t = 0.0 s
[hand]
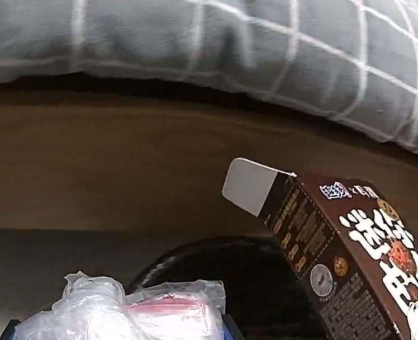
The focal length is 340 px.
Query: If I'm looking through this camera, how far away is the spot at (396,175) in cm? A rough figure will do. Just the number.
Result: 29
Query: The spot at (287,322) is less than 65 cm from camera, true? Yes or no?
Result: yes
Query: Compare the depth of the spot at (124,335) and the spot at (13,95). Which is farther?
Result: spot at (13,95)
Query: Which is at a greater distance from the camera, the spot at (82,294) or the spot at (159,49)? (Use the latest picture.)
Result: spot at (159,49)
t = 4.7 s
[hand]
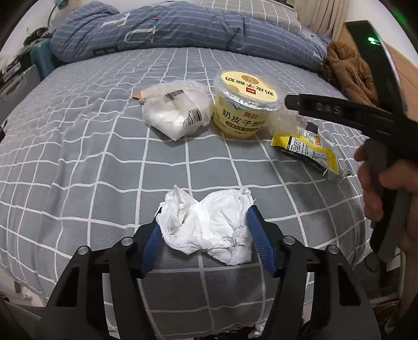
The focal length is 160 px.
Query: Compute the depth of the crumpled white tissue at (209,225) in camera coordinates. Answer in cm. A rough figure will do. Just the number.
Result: 11
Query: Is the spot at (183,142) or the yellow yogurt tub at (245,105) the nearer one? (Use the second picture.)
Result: yellow yogurt tub at (245,105)
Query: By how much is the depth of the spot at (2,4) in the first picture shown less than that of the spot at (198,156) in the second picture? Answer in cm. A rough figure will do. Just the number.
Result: 7
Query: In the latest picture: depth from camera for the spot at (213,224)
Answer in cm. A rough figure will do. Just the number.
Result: 11
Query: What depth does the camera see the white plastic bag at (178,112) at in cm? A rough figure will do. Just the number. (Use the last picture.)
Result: 18
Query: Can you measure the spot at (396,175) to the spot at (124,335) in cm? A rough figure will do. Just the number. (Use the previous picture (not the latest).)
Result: 29
